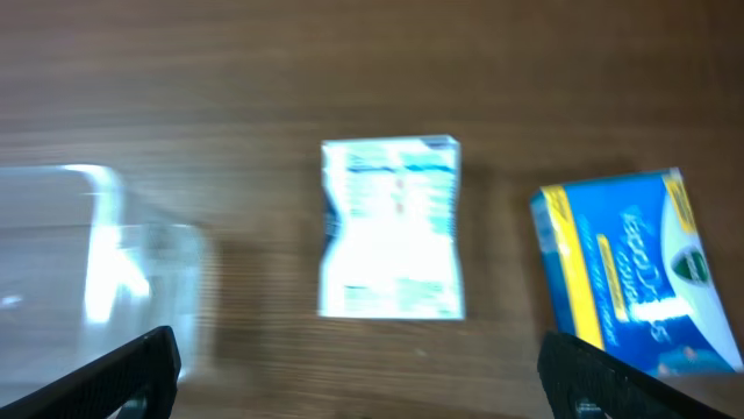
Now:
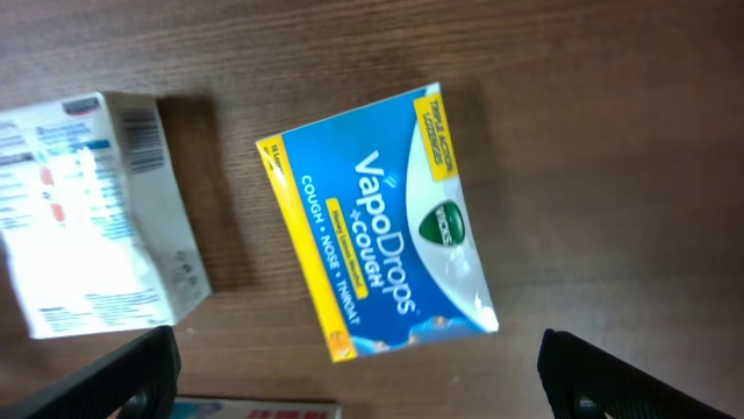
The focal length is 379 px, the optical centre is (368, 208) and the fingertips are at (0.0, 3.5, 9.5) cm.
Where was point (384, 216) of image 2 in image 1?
[642, 252]
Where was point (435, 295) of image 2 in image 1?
[685, 324]
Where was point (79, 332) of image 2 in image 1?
[368, 314]
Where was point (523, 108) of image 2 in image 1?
[720, 205]
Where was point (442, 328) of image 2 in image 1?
[689, 359]
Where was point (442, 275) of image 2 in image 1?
[692, 307]
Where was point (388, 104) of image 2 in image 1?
[645, 176]
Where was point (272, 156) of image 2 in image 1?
[554, 199]
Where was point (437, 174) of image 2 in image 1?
[684, 226]
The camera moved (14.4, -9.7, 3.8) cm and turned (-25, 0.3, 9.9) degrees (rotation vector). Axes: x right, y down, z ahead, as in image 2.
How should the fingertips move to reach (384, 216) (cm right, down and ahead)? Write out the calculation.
Match in image 1: (642, 252)
Lens distortion: small
Without the rotation = (642, 252) rotated by (25, -0.3, -9.9) degrees = (648, 30)
Shift in x = 648 - 384 = 264 px
Pixels from centre = 648 - 368 = 280 px
Depth = (focal length * move right - pixels from centre * move ahead) / shift = (379 * 14.4 - 280 * 3.8) / 264 = (5457.6 - 1064) / 264 = 4393.6 / 264 = 16.6 cm
Right of the camera = (x - centre x) * depth / focal length = (384 - 368) * 16.6 / 379 = 0.7 cm
Down from the camera = (y - centre y) * depth / focal length = (216 - 208) * 16.6 / 379 = 0.4 cm
From the fingertips = (right, down, depth) - fingertips = (0.7, 0.4, 16.6) - (0.0, 3.5, 9.5) = (0.7, -3.1, 7.1) cm
If I closed now, would that point be between the fingertips? no
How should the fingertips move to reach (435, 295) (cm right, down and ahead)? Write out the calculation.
Match in image 1: (685, 324)
Lens distortion: small
Without the rotation = (685, 324) rotated by (25, -0.3, -9.9) degrees = (681, 100)
Shift in x = 681 - 435 = 246 px
Pixels from centre = 681 - 368 = 313 px
Depth = (focal length * move right - pixels from centre * move ahead) / shift = (379 * 14.4 - 313 * 3.8) / 246 = (5457.6 - 1189.4) / 246 = 4268.2 / 246 = 17.4 cm
Right of the camera = (x - centre x) * depth / focal length = (435 - 368) * 17.4 / 379 = 3.1 cm
Down from the camera = (y - centre y) * depth / focal length = (295 - 208) * 17.4 / 379 = 4.0 cm
From the fingertips = (right, down, depth) - fingertips = (3.1, 4.0, 17.4) - (0.0, 3.5, 9.5) = (3.1, 0.5, 7.9) cm
If I closed now, would that point be between the fingertips? no
